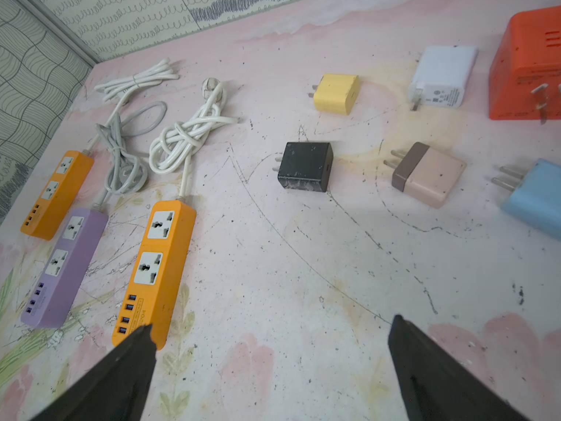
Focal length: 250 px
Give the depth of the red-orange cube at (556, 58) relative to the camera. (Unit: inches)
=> approximately 7.2 inches
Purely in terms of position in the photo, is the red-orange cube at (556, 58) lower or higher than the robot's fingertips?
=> higher
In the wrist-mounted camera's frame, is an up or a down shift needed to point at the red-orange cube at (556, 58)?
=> up
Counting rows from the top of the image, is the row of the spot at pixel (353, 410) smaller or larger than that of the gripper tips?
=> larger
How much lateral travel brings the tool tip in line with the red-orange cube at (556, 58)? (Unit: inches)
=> right 8.3 inches
